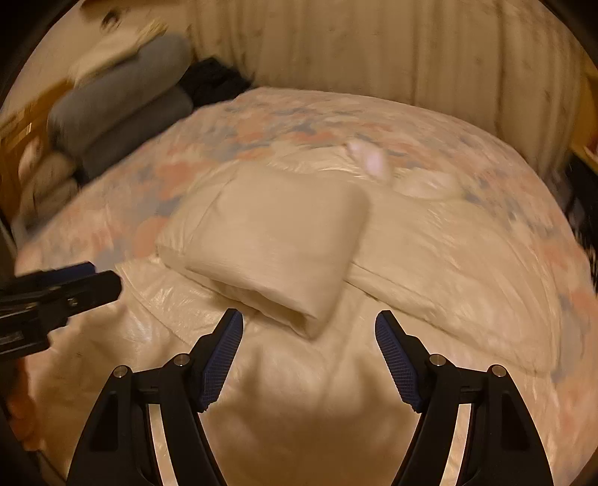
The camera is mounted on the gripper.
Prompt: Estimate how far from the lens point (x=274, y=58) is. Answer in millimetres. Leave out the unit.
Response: 1121

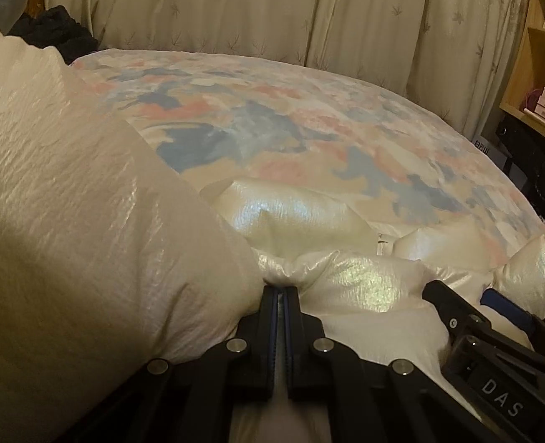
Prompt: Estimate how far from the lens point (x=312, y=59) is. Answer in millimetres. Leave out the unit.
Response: 1050

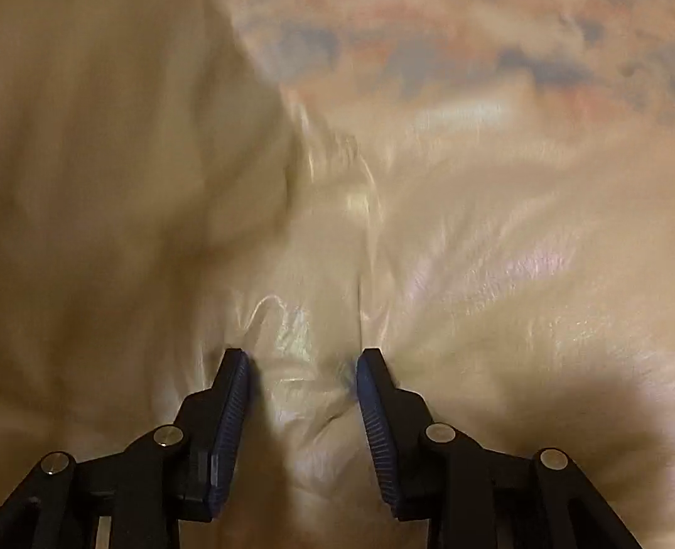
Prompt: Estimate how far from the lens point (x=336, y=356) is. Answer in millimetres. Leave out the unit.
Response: 110

